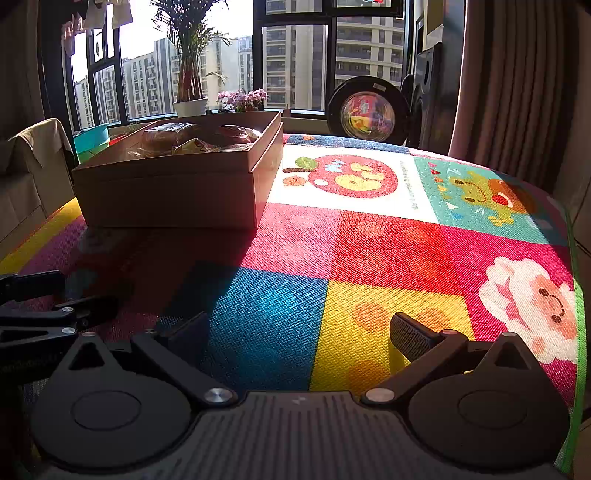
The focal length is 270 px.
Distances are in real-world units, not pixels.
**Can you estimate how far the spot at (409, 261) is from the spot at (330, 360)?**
4 inches

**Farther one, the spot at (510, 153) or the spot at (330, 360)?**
The spot at (510, 153)

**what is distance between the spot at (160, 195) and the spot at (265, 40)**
103 inches

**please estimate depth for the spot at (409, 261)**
8 inches

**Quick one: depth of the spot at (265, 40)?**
79 inches

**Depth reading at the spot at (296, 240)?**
9 inches

